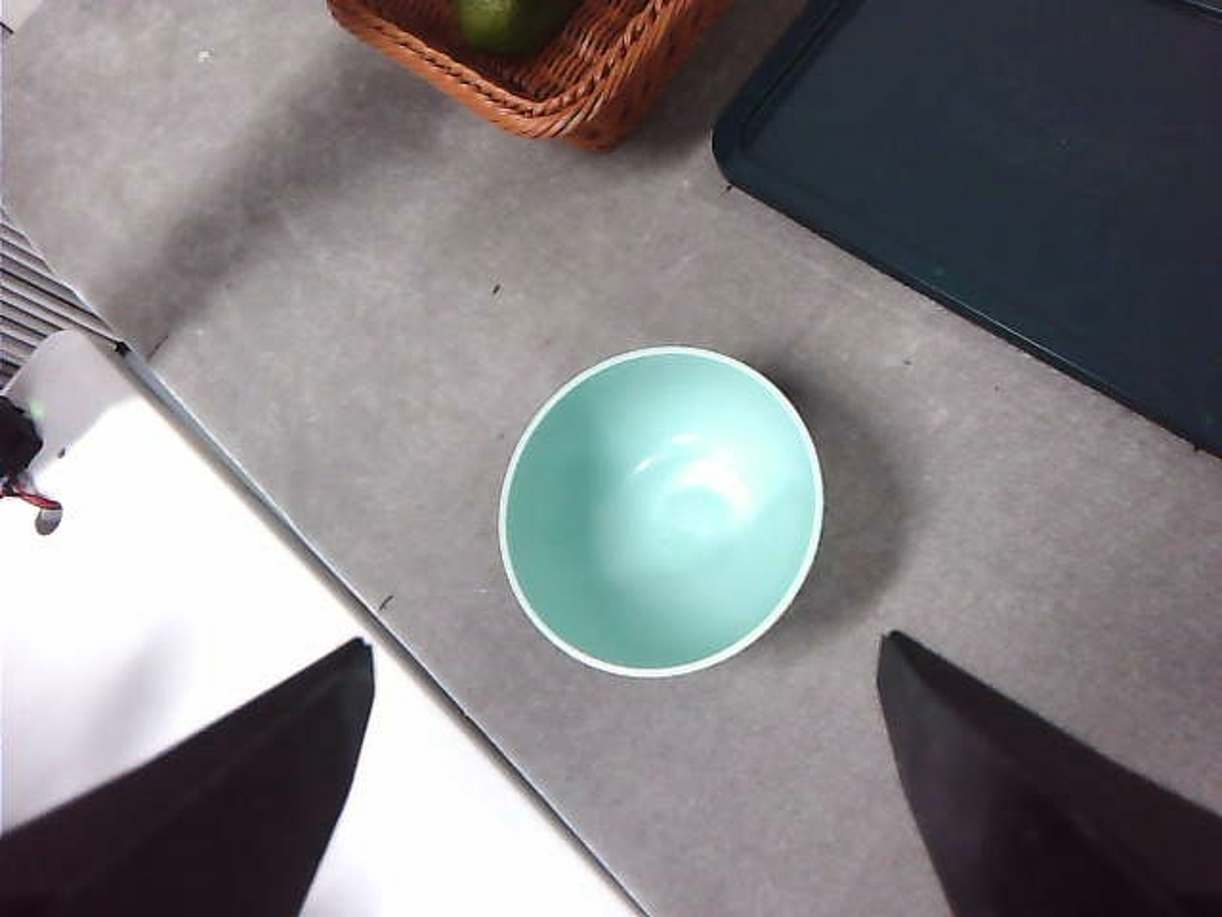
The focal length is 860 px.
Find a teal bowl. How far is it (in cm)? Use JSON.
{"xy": [661, 509], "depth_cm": 35.7}
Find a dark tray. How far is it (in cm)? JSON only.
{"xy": [993, 172], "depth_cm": 35.3}
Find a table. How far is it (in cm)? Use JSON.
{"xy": [287, 247], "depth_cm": 47.5}
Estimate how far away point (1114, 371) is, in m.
0.31
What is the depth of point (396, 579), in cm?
39.2
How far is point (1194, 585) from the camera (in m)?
0.29
